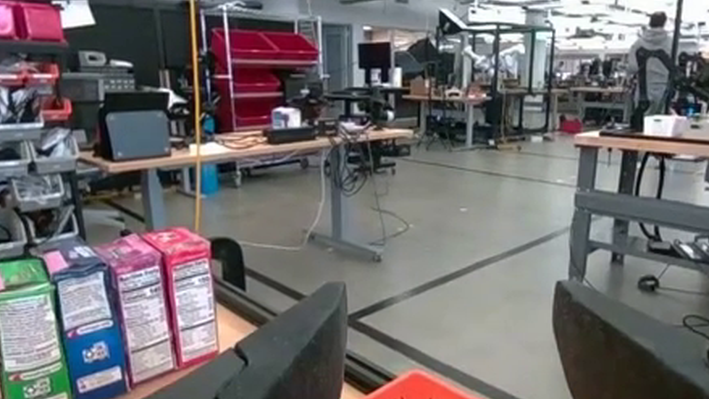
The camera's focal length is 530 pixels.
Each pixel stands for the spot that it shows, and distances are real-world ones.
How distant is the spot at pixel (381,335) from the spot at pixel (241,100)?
Straight line: 3.40 meters.
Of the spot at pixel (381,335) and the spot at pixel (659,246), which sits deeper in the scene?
I'd go with the spot at pixel (659,246).
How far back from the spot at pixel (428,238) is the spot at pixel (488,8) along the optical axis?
It's 2.34 meters farther away.
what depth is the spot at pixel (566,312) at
I'd say 0.10 meters.
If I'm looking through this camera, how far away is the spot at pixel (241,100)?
5.08 meters, roughly.
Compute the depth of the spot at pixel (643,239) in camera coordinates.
Its depth is about 2.78 meters.
